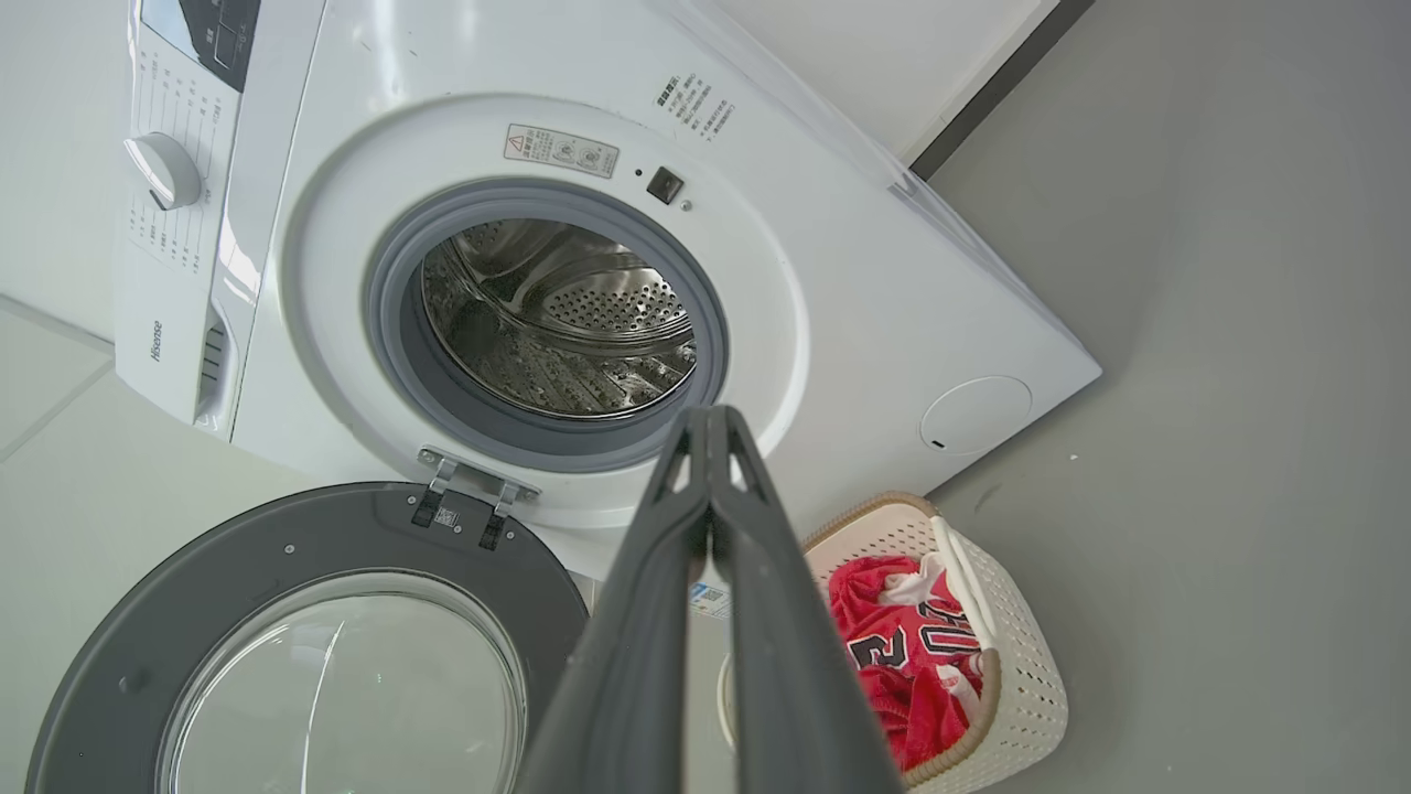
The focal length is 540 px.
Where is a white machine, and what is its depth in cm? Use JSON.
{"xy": [497, 169], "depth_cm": 41.9}
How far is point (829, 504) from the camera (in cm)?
65.3
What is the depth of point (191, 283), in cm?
47.3
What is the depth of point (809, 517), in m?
0.668
